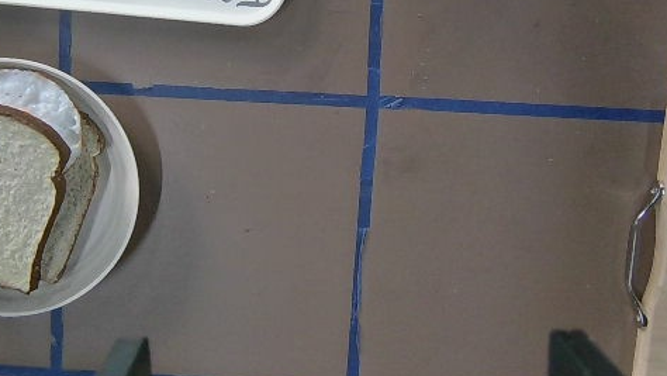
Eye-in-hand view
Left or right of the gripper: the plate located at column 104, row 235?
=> left
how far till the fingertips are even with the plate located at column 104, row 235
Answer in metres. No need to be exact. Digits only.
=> 0.34
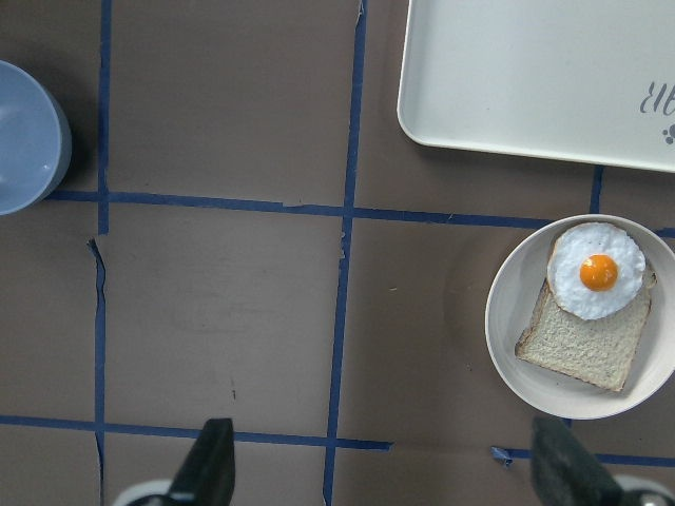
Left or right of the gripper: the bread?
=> right
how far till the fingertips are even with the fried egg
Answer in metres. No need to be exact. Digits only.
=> 0.29
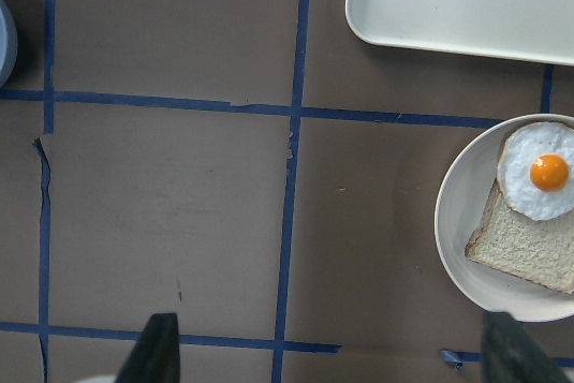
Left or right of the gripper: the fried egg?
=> right
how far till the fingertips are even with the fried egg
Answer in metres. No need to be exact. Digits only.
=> 0.29
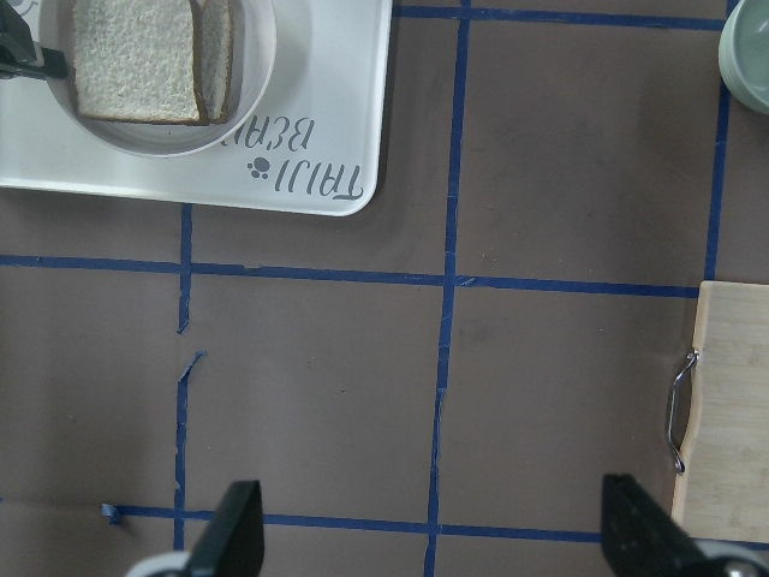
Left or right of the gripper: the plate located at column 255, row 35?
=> left
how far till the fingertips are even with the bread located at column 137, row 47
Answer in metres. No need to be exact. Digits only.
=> 0.30
